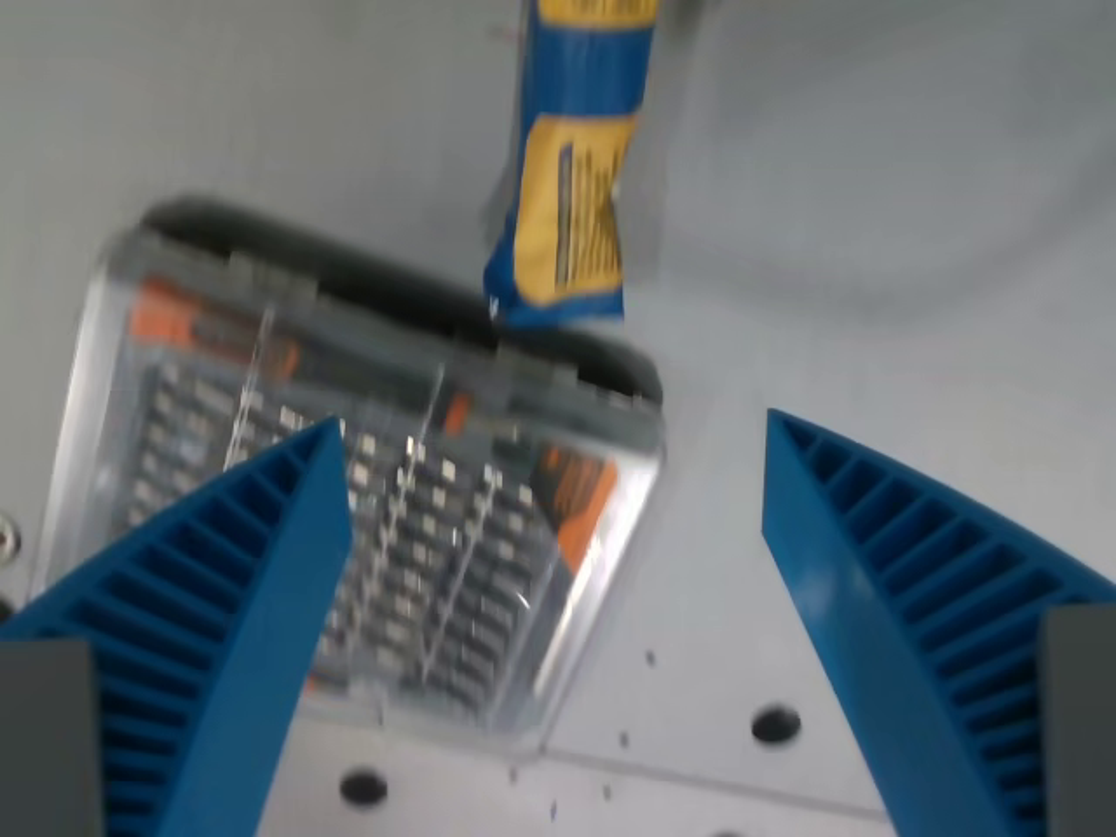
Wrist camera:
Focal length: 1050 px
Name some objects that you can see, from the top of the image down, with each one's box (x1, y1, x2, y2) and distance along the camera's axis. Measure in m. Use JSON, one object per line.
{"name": "blue yellow snack wrapper", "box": [485, 0, 659, 326], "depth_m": 0.283}
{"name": "clear plastic case", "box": [37, 232, 663, 750], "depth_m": 0.324}

